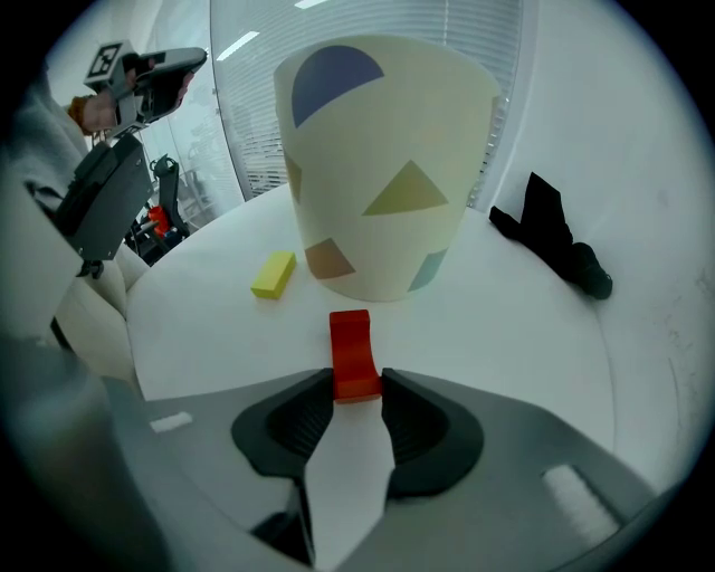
What's the distance to the yellow oblong block from the camera position, in centimeters?
16.9
Estimate depth: the spot at pixel 389,362. I need it in centimeters.
12.9
Let me know the depth of the cream round tub located at 384,168. I need it in centimeters.
7.8
Which has more distance from the camera: the spot at pixel 269,247 or the spot at pixel 292,343?
spot at pixel 269,247
